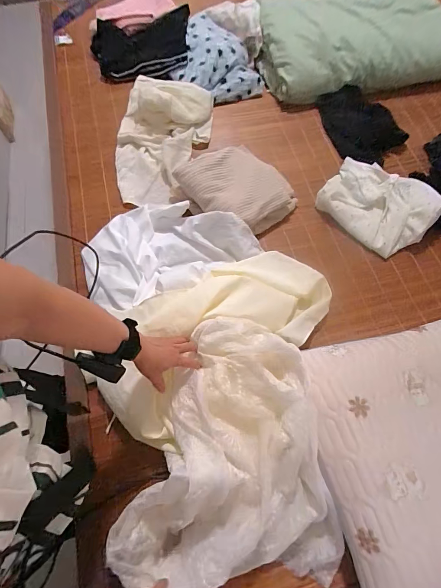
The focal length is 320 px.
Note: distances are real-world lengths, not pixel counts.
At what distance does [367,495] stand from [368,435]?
8.9cm

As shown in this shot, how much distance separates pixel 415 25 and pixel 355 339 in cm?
112.8

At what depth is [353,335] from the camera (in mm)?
708

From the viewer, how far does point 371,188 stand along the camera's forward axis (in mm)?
830

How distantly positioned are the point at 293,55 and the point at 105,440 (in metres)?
1.170

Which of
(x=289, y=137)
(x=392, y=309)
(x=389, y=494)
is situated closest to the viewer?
(x=389, y=494)

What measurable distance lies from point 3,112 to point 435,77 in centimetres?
180.0

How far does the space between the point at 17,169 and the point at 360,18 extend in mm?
1546

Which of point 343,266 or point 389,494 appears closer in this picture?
point 389,494

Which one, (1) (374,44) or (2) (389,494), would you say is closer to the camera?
(2) (389,494)

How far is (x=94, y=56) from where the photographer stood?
1149 mm

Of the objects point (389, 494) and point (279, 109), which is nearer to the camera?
point (389, 494)

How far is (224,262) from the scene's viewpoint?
30.00 inches

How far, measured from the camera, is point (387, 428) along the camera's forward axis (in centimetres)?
52.9

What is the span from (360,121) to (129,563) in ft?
3.828

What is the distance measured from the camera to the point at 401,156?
0.948 metres

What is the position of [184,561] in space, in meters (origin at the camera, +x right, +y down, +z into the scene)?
(-0.056, 0.425, 0.496)

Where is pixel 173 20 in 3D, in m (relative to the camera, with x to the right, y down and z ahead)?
(-0.160, -0.959, 1.152)

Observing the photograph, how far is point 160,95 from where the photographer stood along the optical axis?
0.912 metres

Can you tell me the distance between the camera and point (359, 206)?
816mm

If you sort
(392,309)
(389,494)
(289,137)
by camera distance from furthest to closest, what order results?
(289,137) → (392,309) → (389,494)

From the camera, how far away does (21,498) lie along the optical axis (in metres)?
0.207

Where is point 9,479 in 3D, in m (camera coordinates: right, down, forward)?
(-0.131, 0.116, 0.201)
